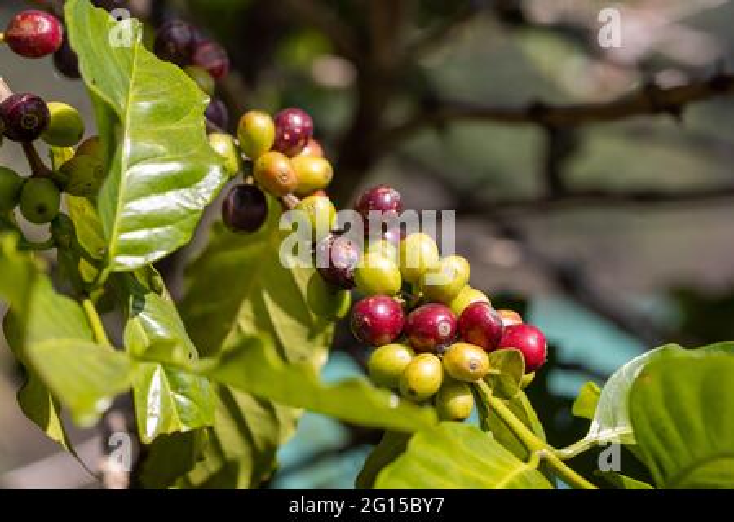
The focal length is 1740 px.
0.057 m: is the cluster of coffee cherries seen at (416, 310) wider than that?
no
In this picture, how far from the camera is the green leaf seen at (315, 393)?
Roughly 0.369 m from the viewpoint.
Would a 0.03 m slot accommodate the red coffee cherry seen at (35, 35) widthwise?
yes
